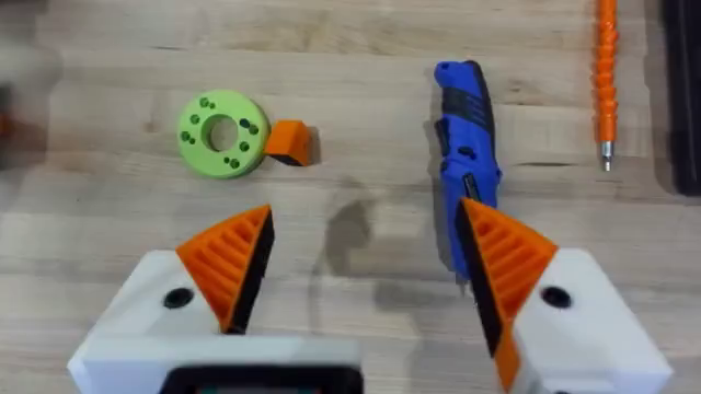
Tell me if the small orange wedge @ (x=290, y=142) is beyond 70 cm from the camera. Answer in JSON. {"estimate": false}
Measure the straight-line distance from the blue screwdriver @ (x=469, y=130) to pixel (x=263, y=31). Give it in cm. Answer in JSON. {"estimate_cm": 23.7}
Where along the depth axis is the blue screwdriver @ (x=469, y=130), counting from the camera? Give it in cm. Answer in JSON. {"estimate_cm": 36.6}
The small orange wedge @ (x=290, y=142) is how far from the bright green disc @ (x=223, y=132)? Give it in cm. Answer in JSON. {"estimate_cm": 11.8}
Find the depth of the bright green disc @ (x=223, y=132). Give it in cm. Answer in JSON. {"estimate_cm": 41.5}
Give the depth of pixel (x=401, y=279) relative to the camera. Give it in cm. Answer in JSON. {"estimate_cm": 40.0}
